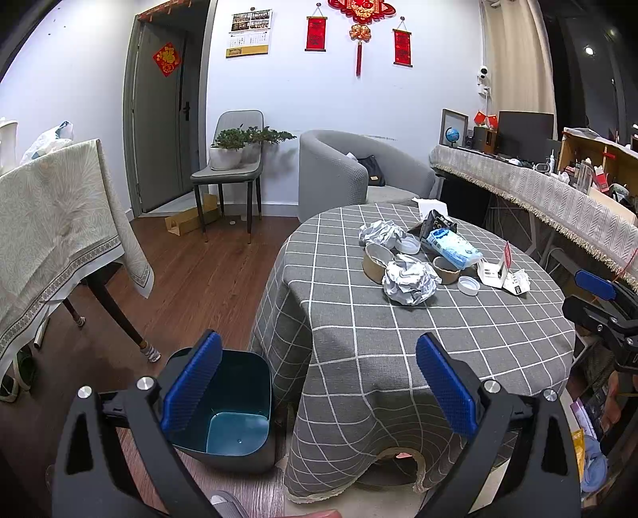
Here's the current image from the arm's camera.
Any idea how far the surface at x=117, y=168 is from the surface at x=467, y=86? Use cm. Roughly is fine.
302
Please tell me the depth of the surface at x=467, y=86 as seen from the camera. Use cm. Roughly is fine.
128
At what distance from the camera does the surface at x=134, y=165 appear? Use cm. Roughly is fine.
168
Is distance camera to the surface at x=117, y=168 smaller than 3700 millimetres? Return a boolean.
true
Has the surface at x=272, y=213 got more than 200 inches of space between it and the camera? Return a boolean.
false
